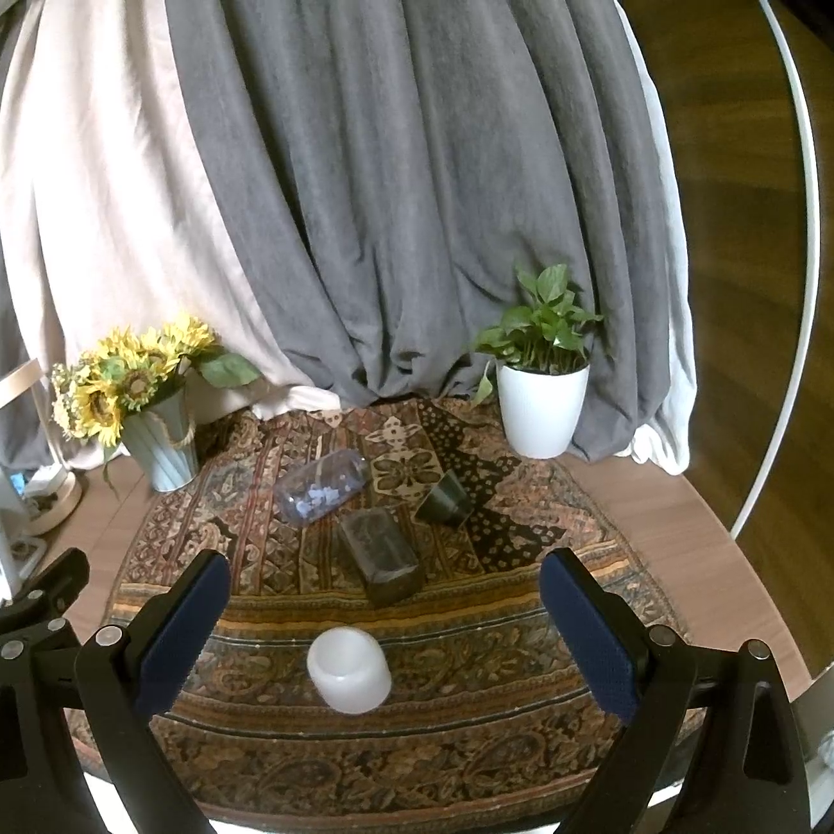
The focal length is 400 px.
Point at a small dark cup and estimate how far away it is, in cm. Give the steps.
Pixel: (446, 499)
Edge pixels: (432, 523), (463, 487)
Size in the image = √((463 − 432)² + (523 − 487)²) = 48 px
Actual size ≈ 5.7 cm
Distance from the camera = focal length × actual size ÷ size in the image = 400 × 5.7 ÷ 48 = 47.5 cm
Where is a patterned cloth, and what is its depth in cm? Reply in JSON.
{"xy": [442, 737], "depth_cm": 26.1}
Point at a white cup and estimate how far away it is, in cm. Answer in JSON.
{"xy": [350, 668], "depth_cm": 27.4}
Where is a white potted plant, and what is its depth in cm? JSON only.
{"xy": [539, 410], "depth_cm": 51.5}
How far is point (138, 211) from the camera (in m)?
0.464
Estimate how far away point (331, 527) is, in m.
0.504
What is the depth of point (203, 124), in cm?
42.8
